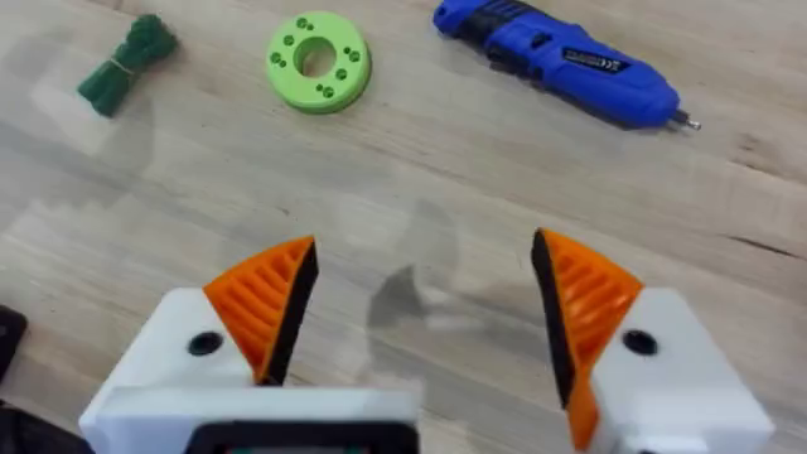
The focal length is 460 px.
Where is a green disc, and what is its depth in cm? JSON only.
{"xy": [320, 95], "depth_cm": 39.5}
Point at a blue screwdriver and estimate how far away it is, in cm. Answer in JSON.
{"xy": [539, 48], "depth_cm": 36.7}
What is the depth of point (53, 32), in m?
0.45
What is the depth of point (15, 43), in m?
0.45
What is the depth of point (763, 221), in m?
0.37
